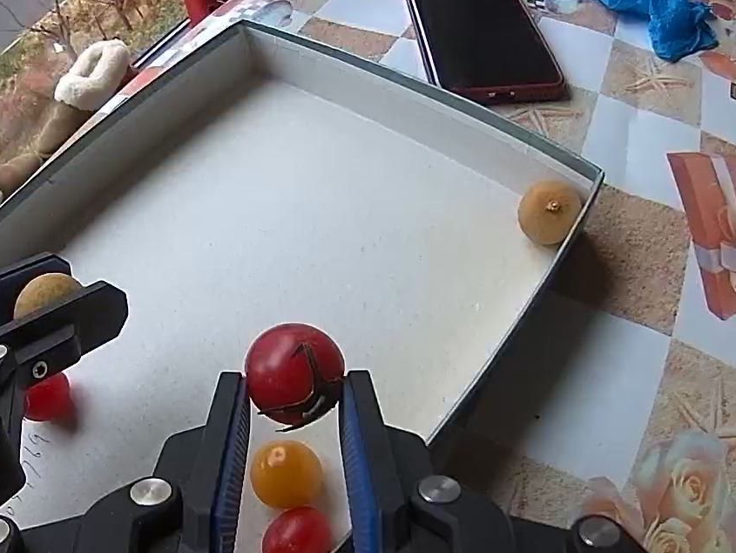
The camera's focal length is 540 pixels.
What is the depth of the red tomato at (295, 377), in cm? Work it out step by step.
Actual size ≈ 2.2 cm
Endpoints: (271, 328), (316, 418)
Size in the image = √((316 - 271)² + (418 - 328)²) = 101 px
Distance from the camera = focal length · actual size / size in the image = 540 · 2.2 / 101 = 11.8 cm
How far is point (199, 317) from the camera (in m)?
0.21
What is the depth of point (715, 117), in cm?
22.4
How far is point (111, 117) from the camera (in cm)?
25.5
